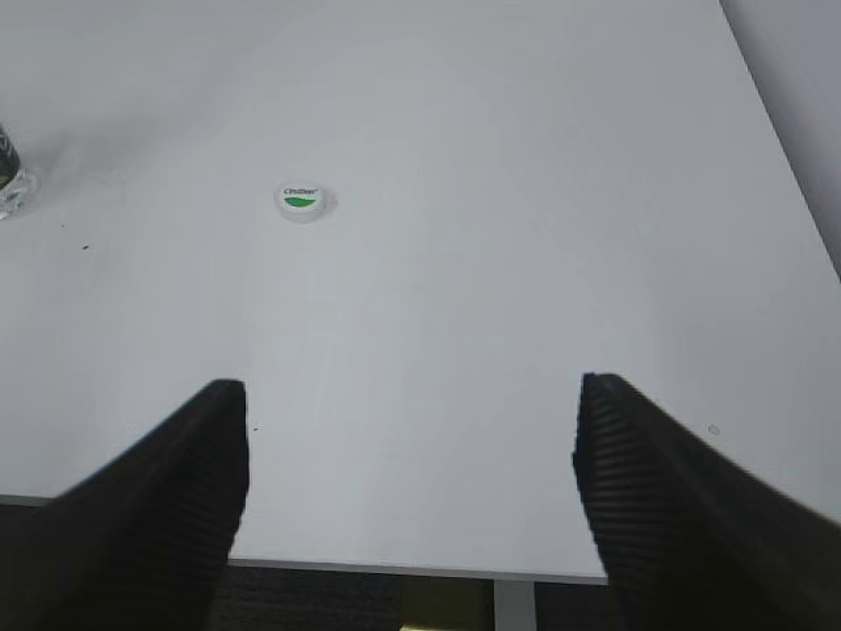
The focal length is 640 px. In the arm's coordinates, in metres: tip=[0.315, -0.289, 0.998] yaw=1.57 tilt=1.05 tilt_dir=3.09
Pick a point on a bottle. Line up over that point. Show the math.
Bottle: at (19, 183)
Where the gripper would land: (364, 627)
Gap right in the picture ≈ -0.247 m
Gap up in the picture ≈ 0.277 m
Picture right, in the arm's axes = (cos(yaw), sin(yaw)) = (cos(1.57), sin(1.57)) = (0.001, 1.000)
Picture up, in the arm's axes = (-sin(yaw), cos(yaw)) = (-1.000, 0.001)
Move = gap right × picture right + gap up × picture up = -0.247 × (0.001, 1.000) + 0.277 × (-1.000, 0.001) = (-0.277, -0.247) m
Goal = tip + move = (0.315, -0.289) + (-0.277, -0.247) = (0.038, -0.536) m
Length of the move = √((-0.277)² + (-0.247)²) = 0.371 m
Lined up before the move (within 0.02 m)? 0.371 ≥ 0.02, so no
